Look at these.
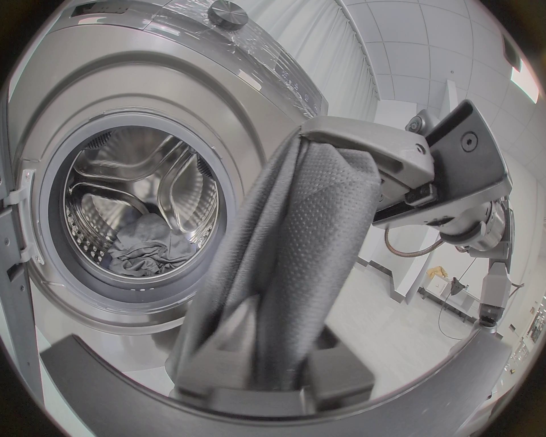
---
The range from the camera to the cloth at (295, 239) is 5.7 cm.
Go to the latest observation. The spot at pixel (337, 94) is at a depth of 110.6 cm.
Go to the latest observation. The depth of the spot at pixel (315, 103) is 26.2 cm.
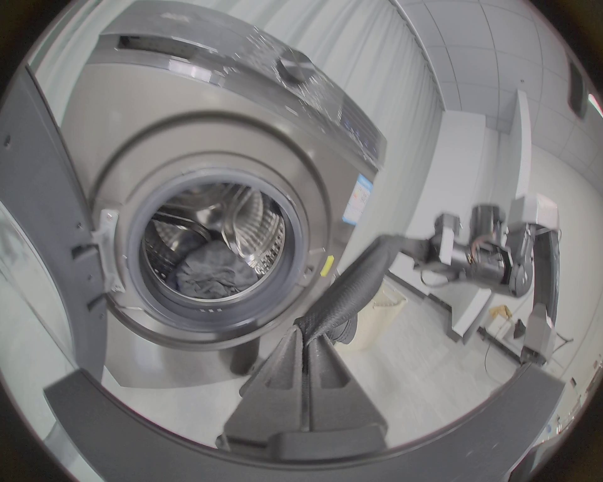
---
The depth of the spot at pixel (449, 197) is 170.6 cm.
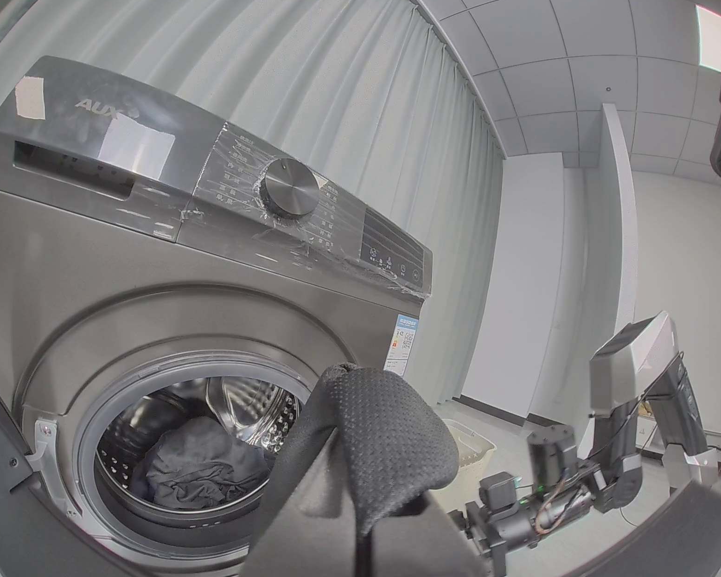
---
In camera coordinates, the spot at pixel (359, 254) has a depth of 29.2 cm.
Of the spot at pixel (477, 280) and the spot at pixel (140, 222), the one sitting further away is the spot at pixel (477, 280).
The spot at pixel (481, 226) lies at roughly 203.4 cm from the camera.
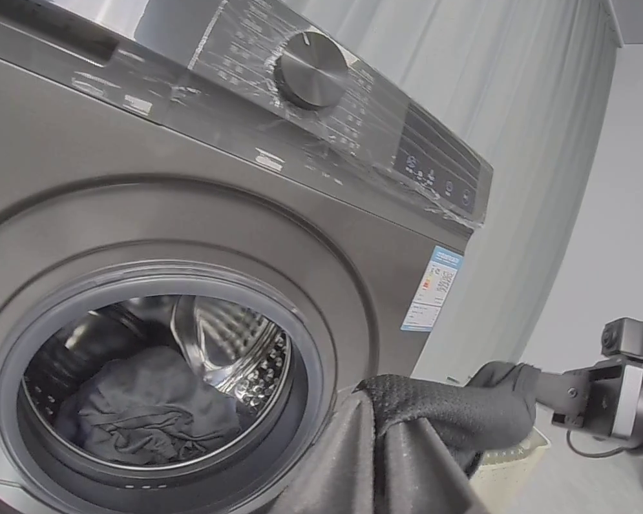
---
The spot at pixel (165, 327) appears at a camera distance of 55.0 cm.
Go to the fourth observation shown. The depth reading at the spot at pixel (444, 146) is 33.6 cm.
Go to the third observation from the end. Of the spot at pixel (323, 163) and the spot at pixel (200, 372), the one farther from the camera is the spot at pixel (200, 372).
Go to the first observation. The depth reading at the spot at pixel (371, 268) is 195.8 cm.
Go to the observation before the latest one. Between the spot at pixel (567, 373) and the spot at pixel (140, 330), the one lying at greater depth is the spot at pixel (567, 373).
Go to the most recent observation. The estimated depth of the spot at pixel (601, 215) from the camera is 184.5 cm.
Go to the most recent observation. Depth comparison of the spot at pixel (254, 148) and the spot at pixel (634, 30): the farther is the spot at pixel (634, 30).
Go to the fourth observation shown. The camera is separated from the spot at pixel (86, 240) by 21.7 cm.
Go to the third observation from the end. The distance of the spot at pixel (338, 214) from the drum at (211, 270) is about 34.6 cm.
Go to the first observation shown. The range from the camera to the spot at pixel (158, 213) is 39.2 cm.
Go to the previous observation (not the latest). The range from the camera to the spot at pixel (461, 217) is 171.8 cm.
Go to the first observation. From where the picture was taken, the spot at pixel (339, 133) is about 6.0 cm away.
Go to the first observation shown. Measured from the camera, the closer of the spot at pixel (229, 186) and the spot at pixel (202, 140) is the spot at pixel (202, 140).
